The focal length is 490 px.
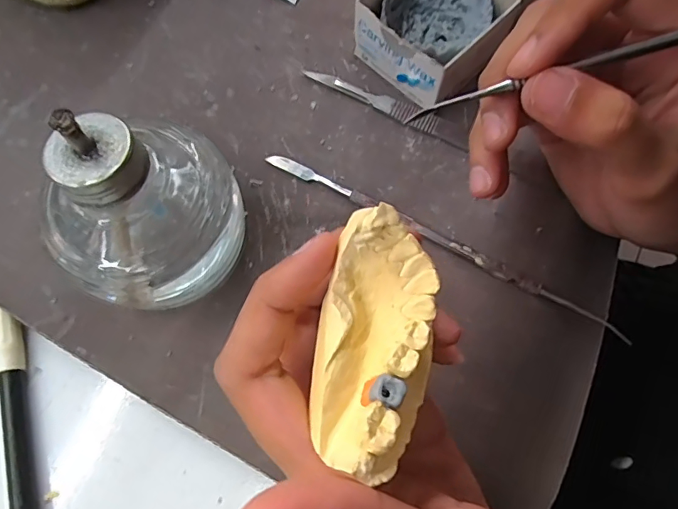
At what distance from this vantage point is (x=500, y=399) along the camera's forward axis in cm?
20.3

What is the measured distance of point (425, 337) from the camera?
0.121 m

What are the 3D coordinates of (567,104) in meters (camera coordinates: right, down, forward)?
(0.069, -0.045, 0.149)

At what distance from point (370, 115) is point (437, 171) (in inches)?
1.71

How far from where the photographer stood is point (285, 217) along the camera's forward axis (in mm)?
227

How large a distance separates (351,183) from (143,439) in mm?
142

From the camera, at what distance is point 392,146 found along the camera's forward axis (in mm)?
238

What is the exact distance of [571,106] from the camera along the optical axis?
0.148 m

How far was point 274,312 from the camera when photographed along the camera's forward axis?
0.127m

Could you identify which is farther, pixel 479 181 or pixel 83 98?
pixel 83 98

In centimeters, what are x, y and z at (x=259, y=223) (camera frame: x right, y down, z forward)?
(-3.6, -1.4, 22.6)

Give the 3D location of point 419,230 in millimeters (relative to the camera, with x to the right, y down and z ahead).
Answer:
(36, -11, 221)

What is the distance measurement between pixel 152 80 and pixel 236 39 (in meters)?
0.048

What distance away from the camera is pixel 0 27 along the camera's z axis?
260 millimetres

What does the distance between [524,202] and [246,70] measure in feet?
0.501

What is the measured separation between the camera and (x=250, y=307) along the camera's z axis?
0.416ft

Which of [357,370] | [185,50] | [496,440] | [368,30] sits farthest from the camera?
[185,50]

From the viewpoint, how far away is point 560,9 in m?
0.147

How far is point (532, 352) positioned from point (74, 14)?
0.286 meters

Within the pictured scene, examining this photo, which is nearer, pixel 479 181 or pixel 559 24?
pixel 559 24

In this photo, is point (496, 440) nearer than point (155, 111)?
Yes

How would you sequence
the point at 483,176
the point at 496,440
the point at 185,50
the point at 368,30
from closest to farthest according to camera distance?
the point at 483,176 → the point at 496,440 → the point at 368,30 → the point at 185,50

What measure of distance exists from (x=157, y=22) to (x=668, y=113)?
0.794ft
